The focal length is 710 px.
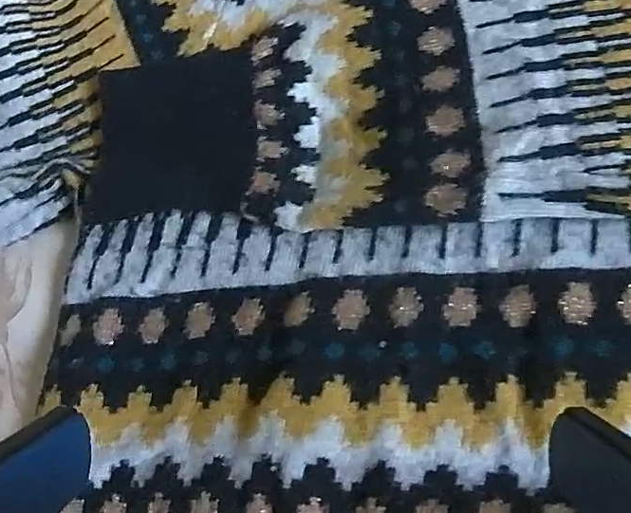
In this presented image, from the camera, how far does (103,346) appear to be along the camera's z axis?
234 mm

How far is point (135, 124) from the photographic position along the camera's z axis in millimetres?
268

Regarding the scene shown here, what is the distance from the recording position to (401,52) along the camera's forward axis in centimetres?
24.2

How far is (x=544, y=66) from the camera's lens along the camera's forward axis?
221 mm

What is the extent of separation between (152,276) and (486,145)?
119mm

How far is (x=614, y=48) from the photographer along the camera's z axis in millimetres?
216

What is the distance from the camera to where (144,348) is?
0.23 meters

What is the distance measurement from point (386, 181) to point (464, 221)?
0.03m

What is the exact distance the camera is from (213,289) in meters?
0.23

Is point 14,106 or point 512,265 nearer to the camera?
point 512,265

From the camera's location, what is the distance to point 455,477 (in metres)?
0.19

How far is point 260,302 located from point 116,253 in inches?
2.38

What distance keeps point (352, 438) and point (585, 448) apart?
9.6 cm

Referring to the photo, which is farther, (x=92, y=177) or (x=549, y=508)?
(x=92, y=177)

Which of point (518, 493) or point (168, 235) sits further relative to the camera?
point (168, 235)

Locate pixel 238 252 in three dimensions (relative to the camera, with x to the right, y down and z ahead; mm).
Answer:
(-25, -1, 233)

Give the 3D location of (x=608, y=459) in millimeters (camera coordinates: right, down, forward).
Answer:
(46, 32, 102)
